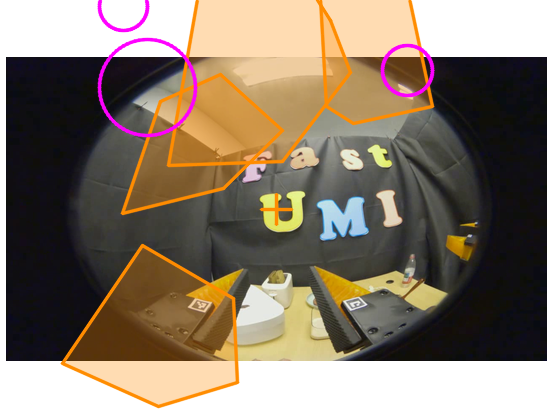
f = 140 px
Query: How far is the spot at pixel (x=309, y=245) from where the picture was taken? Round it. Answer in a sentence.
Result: The z-distance from the camera to the spot at pixel (x=309, y=245) is 86 centimeters.
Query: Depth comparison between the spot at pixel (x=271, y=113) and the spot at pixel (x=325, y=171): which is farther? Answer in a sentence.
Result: Given the spot at pixel (x=271, y=113) and the spot at pixel (x=325, y=171), the farther one from the lens is the spot at pixel (x=271, y=113).
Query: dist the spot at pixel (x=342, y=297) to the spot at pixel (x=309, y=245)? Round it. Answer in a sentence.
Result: A string stretched from the spot at pixel (x=342, y=297) to the spot at pixel (x=309, y=245) would measure 81 centimeters.
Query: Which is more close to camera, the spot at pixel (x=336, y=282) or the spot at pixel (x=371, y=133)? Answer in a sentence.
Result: Of the two, the spot at pixel (x=336, y=282) and the spot at pixel (x=371, y=133), the one nearest the camera is the spot at pixel (x=336, y=282).
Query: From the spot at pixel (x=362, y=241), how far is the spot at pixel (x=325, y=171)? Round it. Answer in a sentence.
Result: A straight line from the spot at pixel (x=362, y=241) to the spot at pixel (x=325, y=171) would be 63 centimeters long.
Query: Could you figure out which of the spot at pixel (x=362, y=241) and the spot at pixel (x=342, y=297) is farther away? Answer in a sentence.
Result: Given the spot at pixel (x=362, y=241) and the spot at pixel (x=342, y=297), the farther one from the lens is the spot at pixel (x=362, y=241).
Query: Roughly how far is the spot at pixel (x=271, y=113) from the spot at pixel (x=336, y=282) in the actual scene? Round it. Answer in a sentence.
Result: The real-world distance between the spot at pixel (x=271, y=113) and the spot at pixel (x=336, y=282) is approximately 271 centimeters.
